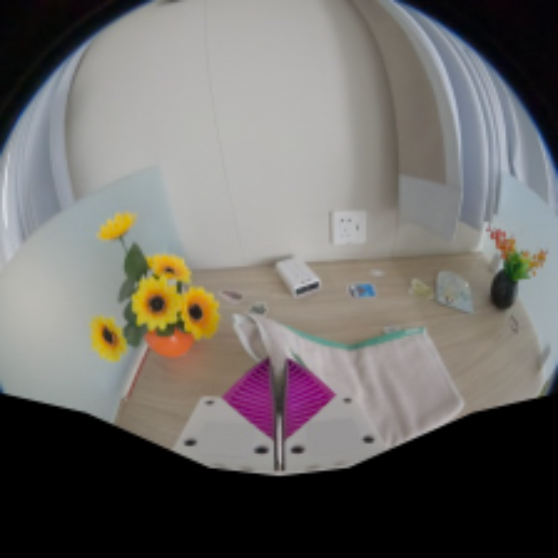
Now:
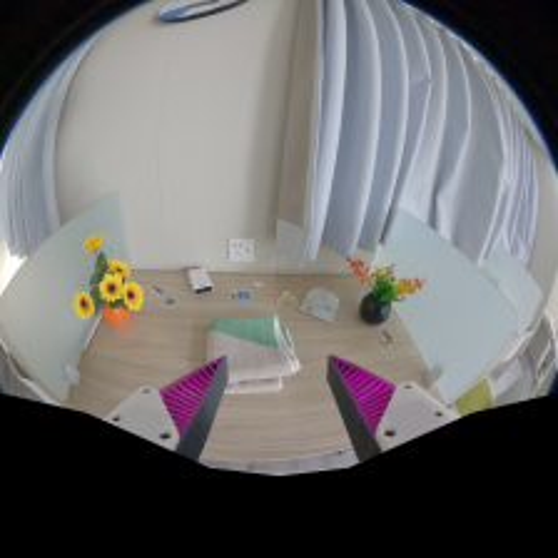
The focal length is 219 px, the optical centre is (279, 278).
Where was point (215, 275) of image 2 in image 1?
[316, 265]
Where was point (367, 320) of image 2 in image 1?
[498, 305]
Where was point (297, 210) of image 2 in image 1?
[436, 162]
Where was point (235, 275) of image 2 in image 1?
[341, 263]
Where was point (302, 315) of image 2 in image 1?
[443, 308]
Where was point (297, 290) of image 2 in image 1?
[425, 275]
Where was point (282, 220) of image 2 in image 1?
[414, 179]
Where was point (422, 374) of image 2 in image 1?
[536, 360]
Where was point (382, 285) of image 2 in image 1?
[513, 260]
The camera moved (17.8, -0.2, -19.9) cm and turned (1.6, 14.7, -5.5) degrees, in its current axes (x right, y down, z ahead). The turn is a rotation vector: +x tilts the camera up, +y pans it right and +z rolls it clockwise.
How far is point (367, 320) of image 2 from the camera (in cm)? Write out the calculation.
Same point in image 1: (498, 305)
Lens distortion: too large to triangulate
Estimated depth: about 63.7 cm
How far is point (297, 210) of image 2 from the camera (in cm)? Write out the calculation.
Same point in image 1: (436, 162)
Lens distortion: too large to triangulate
Estimated depth: about 54.5 cm
